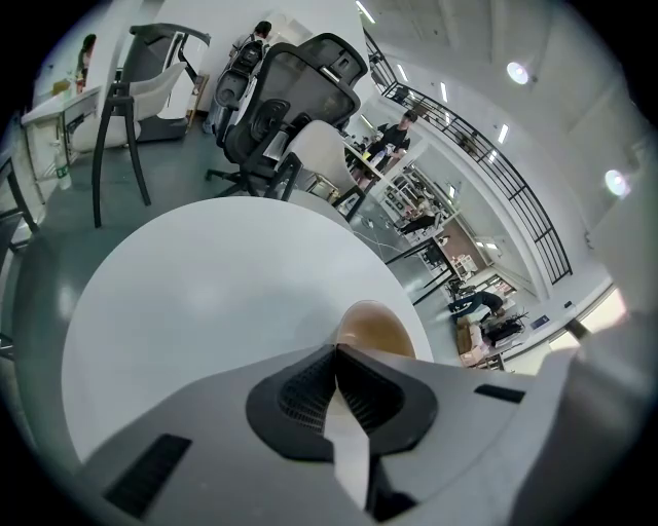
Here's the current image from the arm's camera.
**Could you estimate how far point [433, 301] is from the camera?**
2.68 m.

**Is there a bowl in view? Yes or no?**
Yes.

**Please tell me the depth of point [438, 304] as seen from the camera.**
2.78 m.

